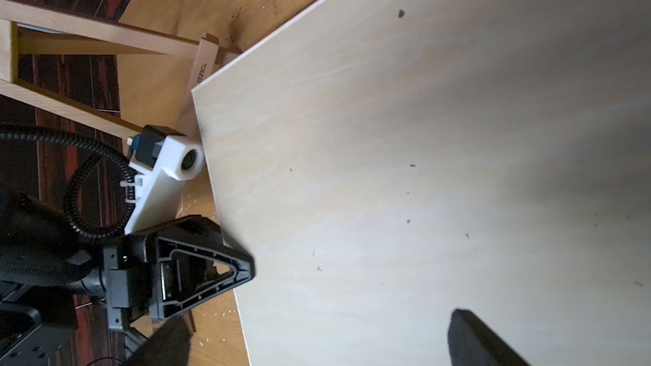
How far off is the pale board seen at [480, 153] from whoever took this picture (cm)?
=> ~16.2 cm
From the wrist camera, does the pale board seen at [480, 153] show up left or right of the gripper?
=> right
The pale board seen at [480, 153] relative to the end effector axis, up/down, as seen from the wrist camera (cm)?
=> 1.9 cm up
